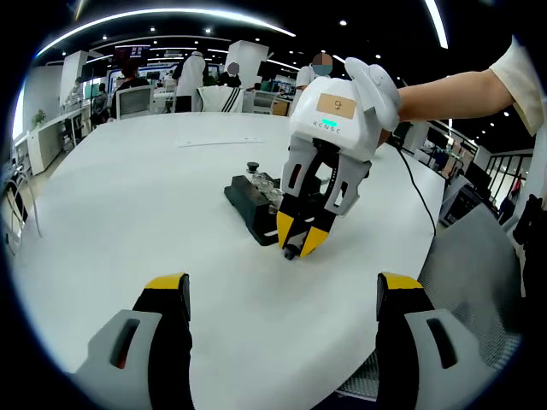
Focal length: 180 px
Q1. What distance is the vise at (249, 202) from the camera at? In cm, please.
A1. roughly 24 cm

Q2. For the point at (290, 276) and the point at (220, 320), whose distance to the camera is larger?
A2. the point at (290, 276)

Q3. Camera distance of the point at (309, 160)? In cm, please.
A3. roughly 18 cm

Q4. Range to the point at (301, 350)? In cm, please.
A4. roughly 12 cm

Q5. What is the true 3D distance from the point at (267, 327) to the vise at (249, 202)? In cm, please.
A5. roughly 16 cm

Q6. What's the range from the camera to the point at (334, 192)? In cm, please.
A6. roughly 17 cm

